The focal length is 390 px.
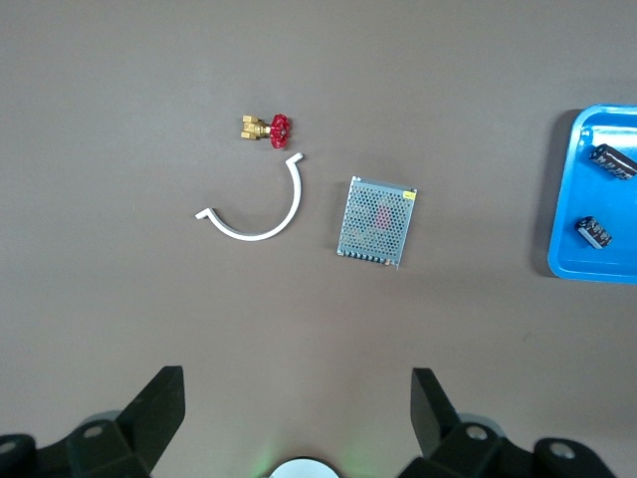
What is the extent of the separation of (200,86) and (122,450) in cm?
60.8

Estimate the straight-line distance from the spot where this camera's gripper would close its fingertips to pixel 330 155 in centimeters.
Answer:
49.8

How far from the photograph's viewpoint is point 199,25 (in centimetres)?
59.1

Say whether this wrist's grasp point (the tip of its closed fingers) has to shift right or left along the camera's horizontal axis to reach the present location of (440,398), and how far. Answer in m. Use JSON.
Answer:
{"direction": "right", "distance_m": 0.049}

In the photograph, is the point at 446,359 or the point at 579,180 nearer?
the point at 579,180

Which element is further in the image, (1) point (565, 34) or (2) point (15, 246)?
(2) point (15, 246)

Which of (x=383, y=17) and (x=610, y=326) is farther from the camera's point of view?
(x=610, y=326)

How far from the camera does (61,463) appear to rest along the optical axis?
9.9 centimetres

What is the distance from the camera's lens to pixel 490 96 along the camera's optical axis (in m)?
0.588

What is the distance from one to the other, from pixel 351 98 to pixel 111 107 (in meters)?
0.389

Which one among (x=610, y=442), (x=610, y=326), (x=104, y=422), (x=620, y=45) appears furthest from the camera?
(x=610, y=442)

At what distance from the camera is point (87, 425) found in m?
0.107

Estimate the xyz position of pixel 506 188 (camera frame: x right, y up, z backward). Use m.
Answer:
(0.295, 0.087, -0.613)

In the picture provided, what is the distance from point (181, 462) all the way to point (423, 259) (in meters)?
0.607

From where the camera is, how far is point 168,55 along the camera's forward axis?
0.602m

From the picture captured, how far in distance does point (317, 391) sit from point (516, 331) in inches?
14.37

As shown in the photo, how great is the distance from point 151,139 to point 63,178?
17.3 centimetres

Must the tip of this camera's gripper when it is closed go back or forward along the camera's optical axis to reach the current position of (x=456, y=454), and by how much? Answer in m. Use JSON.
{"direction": "back", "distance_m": 0.068}

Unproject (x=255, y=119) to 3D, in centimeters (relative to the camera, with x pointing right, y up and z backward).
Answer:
(-10.2, 19.2, -59.4)

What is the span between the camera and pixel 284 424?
71.8cm

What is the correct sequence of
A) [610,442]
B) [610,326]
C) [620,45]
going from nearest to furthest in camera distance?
[620,45], [610,326], [610,442]

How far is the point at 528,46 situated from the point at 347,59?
0.884 feet

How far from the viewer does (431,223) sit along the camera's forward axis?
631mm

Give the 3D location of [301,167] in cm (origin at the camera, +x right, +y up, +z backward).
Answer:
(-3.3, 12.2, -62.5)

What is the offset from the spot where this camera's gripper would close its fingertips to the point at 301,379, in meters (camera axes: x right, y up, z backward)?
(-0.027, -0.185, -0.534)

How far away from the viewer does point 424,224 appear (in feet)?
2.072

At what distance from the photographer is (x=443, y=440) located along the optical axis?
0.361ft
